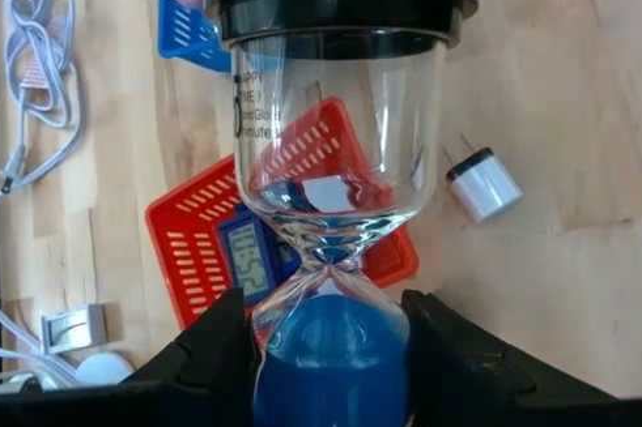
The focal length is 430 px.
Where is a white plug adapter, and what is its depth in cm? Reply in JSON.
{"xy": [483, 183], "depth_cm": 23.3}
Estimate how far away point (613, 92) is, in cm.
23.8
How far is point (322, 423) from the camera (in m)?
0.075
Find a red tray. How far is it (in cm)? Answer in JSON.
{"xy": [191, 244], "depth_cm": 30.1}
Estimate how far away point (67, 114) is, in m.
0.396
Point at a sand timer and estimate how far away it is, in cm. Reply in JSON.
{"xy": [328, 218], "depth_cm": 8.3}
